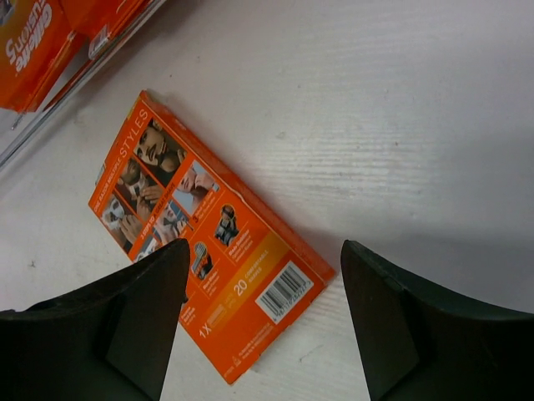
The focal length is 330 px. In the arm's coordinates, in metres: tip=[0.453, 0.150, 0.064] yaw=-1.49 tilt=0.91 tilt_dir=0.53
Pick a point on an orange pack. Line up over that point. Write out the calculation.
Orange pack: pixel (165, 190)
Going straight down, the gripper lands at: (306, 223)
Gap right in the image ≈ -0.089 m
Gap up in the image ≈ 0.019 m
Image right, in the arm's axes = (cos(yaw), sin(yaw)) = (cos(-1.49), sin(-1.49)) = (0.081, -0.997)
Image up, in the arm's axes = (-sin(yaw), cos(yaw)) = (0.997, 0.081)
Move = gap right * image right + gap up * image up = -0.089 * (0.081, -0.997) + 0.019 * (0.997, 0.081) = (0.012, 0.090) m
Target = tip + move = (0.453, 0.150) + (0.012, 0.090) = (0.465, 0.240) m
Distance to move = sqrt(0.012^2 + 0.090^2) = 0.091 m
Lined up to begin with (within 0.02 m)? 0.091 >= 0.02, so no
